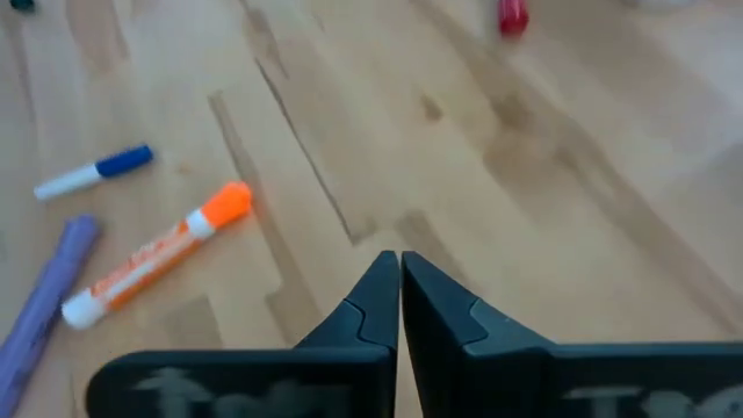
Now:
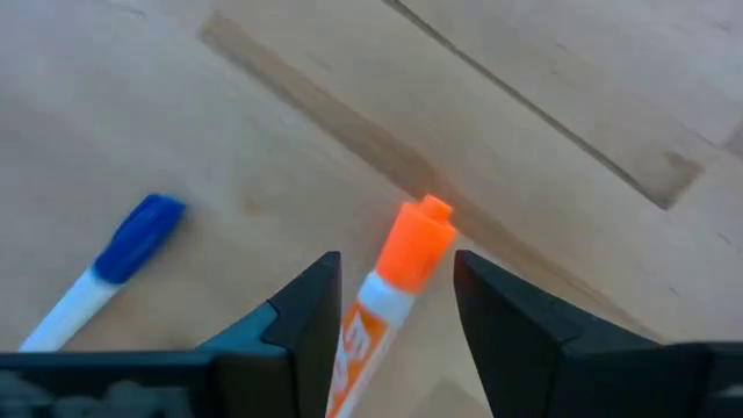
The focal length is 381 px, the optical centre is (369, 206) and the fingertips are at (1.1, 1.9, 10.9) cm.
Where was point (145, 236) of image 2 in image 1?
[130, 158]
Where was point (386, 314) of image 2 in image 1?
[193, 230]
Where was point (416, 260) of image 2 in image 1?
[224, 213]
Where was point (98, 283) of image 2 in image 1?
[94, 173]
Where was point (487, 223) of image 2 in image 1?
[269, 216]
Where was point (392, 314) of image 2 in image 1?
[196, 232]
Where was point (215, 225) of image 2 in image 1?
[161, 171]
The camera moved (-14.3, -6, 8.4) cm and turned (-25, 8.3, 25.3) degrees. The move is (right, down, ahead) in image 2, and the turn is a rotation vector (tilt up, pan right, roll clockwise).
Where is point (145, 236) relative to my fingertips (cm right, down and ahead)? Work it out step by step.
In image 1: (130, 158)
Lens distortion: small
Corrected for the turn = (130, 158) rotated by (25, -8.3, -25.3) degrees = (-22, 112)
Disparity in x = -22 - 145 = -167 px
Pixels from centre = -22 - 369 = -391 px
Depth = (focal length · move right - pixels from centre · move ahead) / disparity = (381 · (-14.3) - (-391) · 8.4) / (-167) = (-5448.3 - (-3284.4)) / (-167) = -2163.9 / (-167) = 13.0 cm
Right of the camera = (x - centre x) · depth / focal length = (145 - 369) · 13.0 / 381 = -7.6 cm
Down from the camera = (y - centre y) · depth / focal length = (236 - 206) · 13.0 / 381 = 1.0 cm
From the fingertips = (right, down, depth) - fingertips = (-7.6, 1.0, 13.0) - (1.1, 1.9, 10.9) = (-8.7, -0.9, 2.1) cm
Between the fingers? no
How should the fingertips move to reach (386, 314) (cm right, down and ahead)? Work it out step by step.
In image 1: (193, 230)
Lens distortion: small
Corrected for the turn = (193, 230) rotated by (25, -8.3, -25.3) degrees = (109, 155)
Disparity in x = 109 - 386 = -277 px
Pixels from centre = 109 - 369 = -260 px
Depth = (focal length · move right - pixels from centre · move ahead) / disparity = (381 · (-14.3) - (-260) · 8.4) / (-277) = (-5448.3 - (-2184)) / (-277) = -3264.3 / (-277) = 11.8 cm
Right of the camera = (x - centre x) · depth / focal length = (386 - 369) · 11.8 / 381 = 0.5 cm
Down from the camera = (y - centre y) · depth / focal length = (314 - 206) · 11.8 / 381 = 3.3 cm
From the fingertips = (right, down, depth) - fingertips = (0.5, 3.3, 11.8) - (1.1, 1.9, 10.9) = (-0.6, 1.4, 0.9) cm
Between the fingers? maybe
